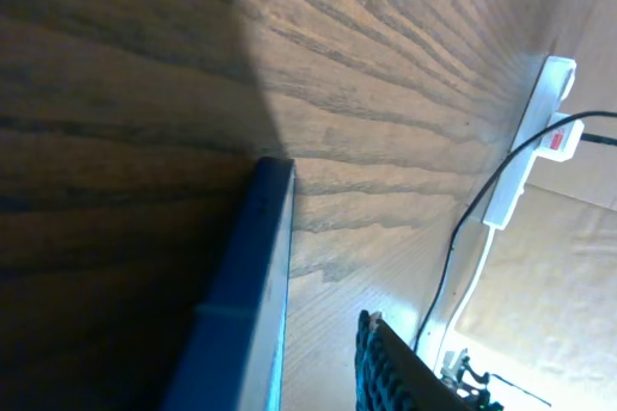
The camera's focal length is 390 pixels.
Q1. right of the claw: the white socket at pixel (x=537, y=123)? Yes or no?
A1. yes

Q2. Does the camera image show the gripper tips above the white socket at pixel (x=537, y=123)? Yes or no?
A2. no

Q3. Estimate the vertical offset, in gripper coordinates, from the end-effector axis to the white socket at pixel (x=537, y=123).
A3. 3.8 centimetres down

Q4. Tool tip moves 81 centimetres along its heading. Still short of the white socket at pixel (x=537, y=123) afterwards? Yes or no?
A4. no

